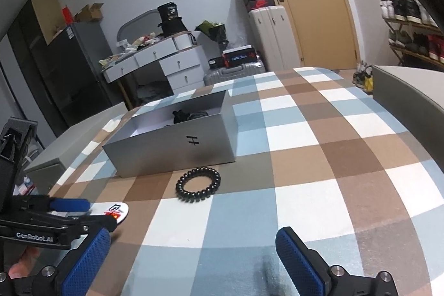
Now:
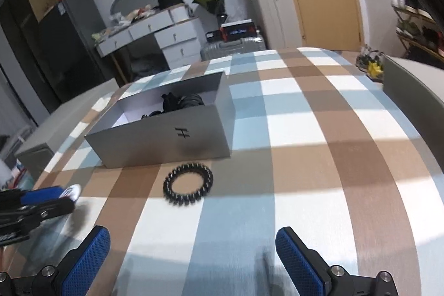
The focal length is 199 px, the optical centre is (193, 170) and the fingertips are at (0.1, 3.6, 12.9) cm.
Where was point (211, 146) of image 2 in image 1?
[218, 153]
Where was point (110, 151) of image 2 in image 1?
[126, 160]
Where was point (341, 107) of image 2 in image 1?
[332, 115]
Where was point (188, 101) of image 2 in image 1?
[196, 116]
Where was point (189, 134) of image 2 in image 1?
[199, 141]
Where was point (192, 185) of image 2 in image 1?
[202, 184]
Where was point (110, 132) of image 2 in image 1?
[127, 142]
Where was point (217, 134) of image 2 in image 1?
[223, 142]
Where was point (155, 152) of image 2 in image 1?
[168, 161]
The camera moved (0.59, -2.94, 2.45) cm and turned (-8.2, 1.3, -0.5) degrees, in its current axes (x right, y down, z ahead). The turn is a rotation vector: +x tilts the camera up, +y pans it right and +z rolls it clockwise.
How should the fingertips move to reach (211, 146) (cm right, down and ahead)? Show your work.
Same point in image 1: (218, 153)
Lens distortion: small
Corrected for the turn = (218, 153) rotated by (8.2, -1.3, 0.5) degrees = (214, 124)
Disparity in y = 124 - 146 = -22 px
Pixels from centre = 124 - 170 = -46 px
Depth = (focal length * move down - pixels from centre * move ahead) / disparity = (199 * (-2.94) - (-46) * 2.45) / (-22) = (-585.06 - (-112.7)) / (-22) = -472.36 / (-22) = 21.5 cm
Right of the camera = (x - centre x) * depth / focal length = (211 - 193) * 21.5 / 199 = 1.9 cm
Down from the camera = (y - centre y) * depth / focal length = (146 - 170) * 21.5 / 199 = -2.6 cm
From the fingertips = (right, down, depth) - fingertips = (1.9, -2.6, 21.5) - (0.1, 3.6, 12.9) = (1.8, -6.2, 8.6) cm
Between the fingers? no
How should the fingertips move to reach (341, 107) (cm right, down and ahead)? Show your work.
Same point in image 1: (332, 115)
Lens distortion: too large to triangulate
Depth: about 20.6 cm
Right of the camera: about 20.1 cm
Down from the camera: about -8.5 cm
From the fingertips = (right, down, depth) - fingertips = (20.1, -8.5, 20.6) - (0.1, 3.6, 12.9) = (20.0, -12.1, 7.7) cm
Between the fingers? no
